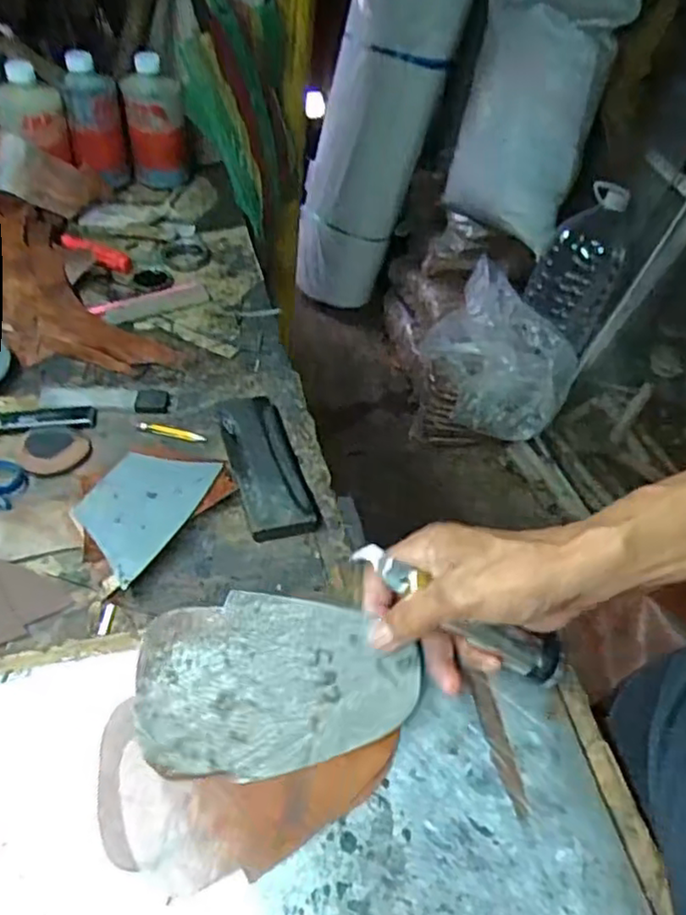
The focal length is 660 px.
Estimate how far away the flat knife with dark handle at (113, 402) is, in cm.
59.9
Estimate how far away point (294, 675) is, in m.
0.38
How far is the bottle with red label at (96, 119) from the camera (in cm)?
84.1
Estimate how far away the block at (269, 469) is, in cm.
56.0
